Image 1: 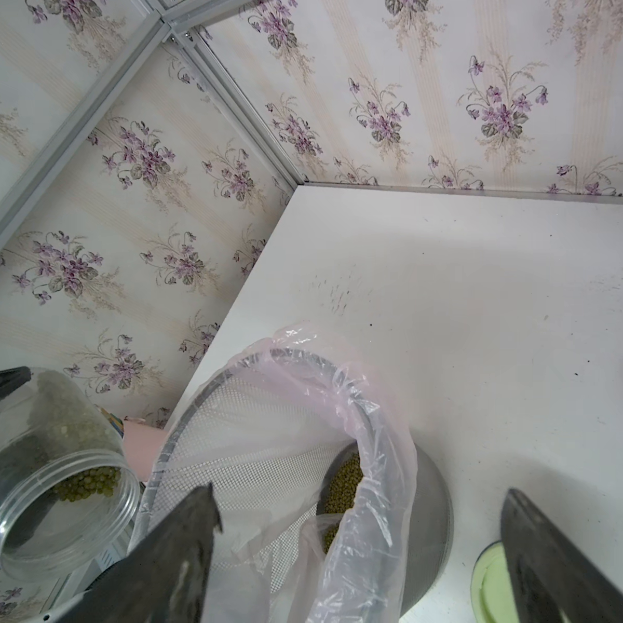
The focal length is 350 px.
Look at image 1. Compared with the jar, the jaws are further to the right in the image.
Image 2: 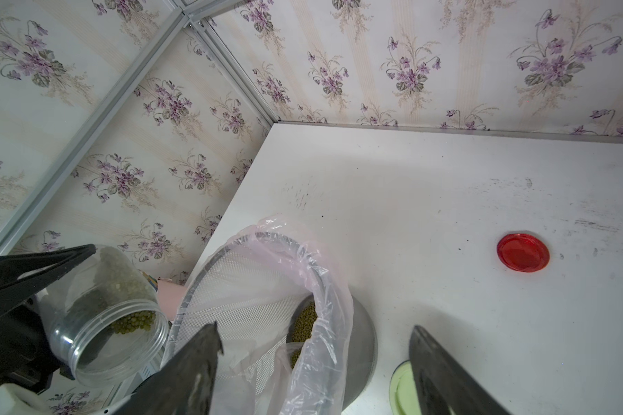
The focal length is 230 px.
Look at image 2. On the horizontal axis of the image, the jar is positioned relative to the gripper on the left.
